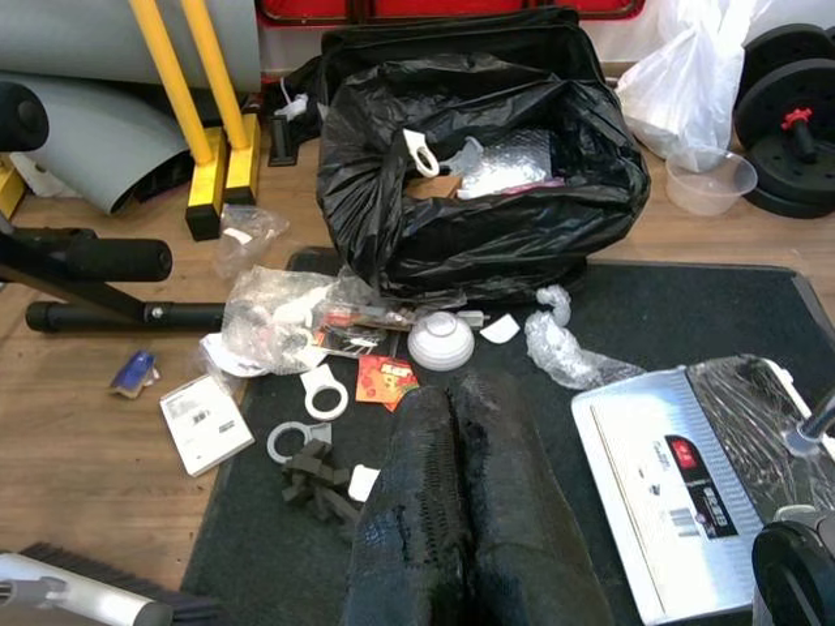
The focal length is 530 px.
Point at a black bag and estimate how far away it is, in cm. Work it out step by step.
Location: (500, 247)
Endpoints: (319, 179), (632, 143)
Apparent span = sqrt((632 - 319)^2 + (179 - 143)^2) = 315 px
Physical span: about 48.8 cm
Depth = focal length * physical span / apparent span = 530 * 48.8 / 315 = 82.1 cm
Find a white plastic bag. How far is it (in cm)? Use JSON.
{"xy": [676, 94], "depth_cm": 112.6}
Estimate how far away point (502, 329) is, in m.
0.87
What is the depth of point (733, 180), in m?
1.10
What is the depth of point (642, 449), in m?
0.65
